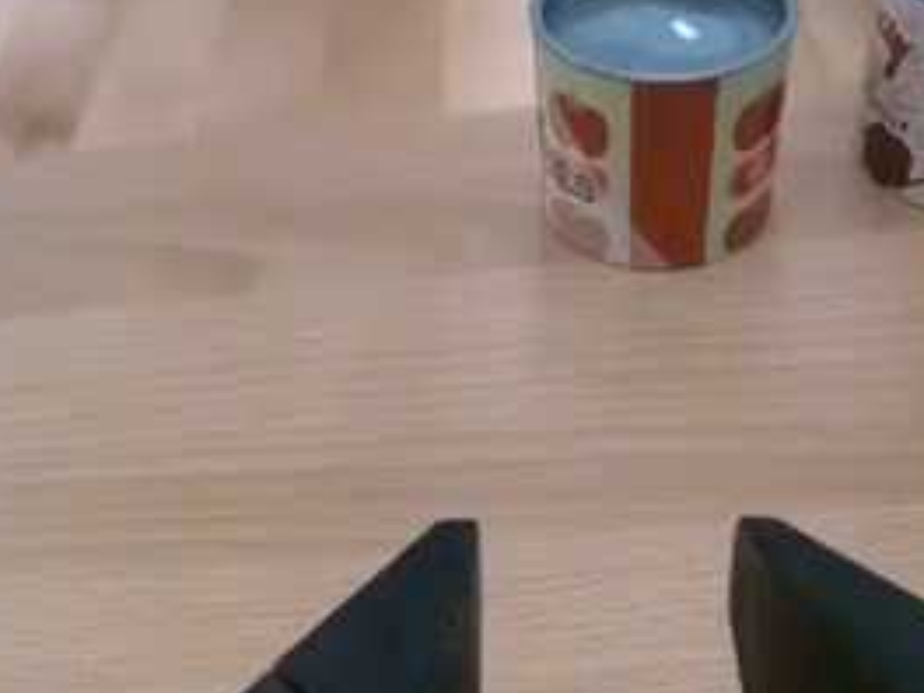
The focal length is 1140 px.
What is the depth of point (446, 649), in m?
0.077
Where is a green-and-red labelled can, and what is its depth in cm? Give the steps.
Pixel: (663, 15)
Edge pixels: (540, 105), (782, 105)
Size in the image = 782 - 540 = 242 px
True size: about 5.7 cm
Distance = focal length * true size / size in the image = 1140 * 5.7 / 242 = 26.9 cm
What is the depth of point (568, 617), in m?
0.231
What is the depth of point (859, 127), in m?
0.316
